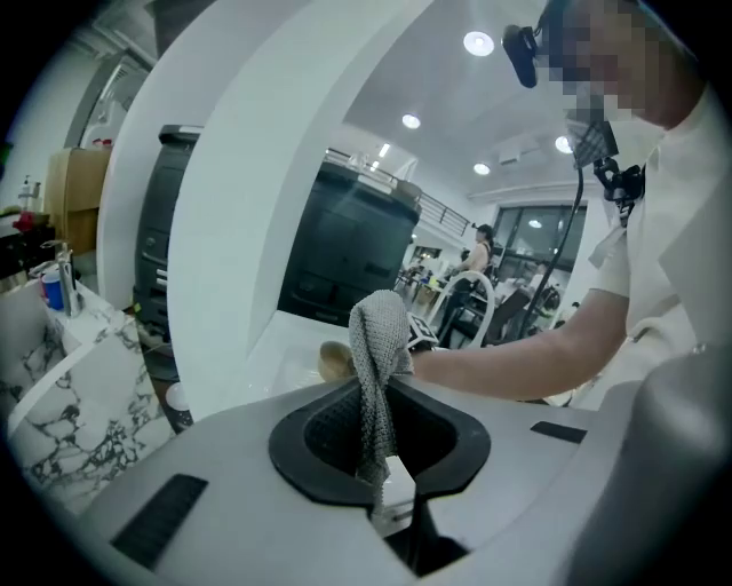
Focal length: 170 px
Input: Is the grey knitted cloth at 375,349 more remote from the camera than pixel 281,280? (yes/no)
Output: No.
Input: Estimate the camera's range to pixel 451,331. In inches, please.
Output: 72
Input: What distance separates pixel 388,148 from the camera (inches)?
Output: 168
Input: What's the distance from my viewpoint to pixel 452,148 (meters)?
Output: 3.68
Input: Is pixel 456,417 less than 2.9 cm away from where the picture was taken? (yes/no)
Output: No.
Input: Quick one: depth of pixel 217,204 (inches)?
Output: 9
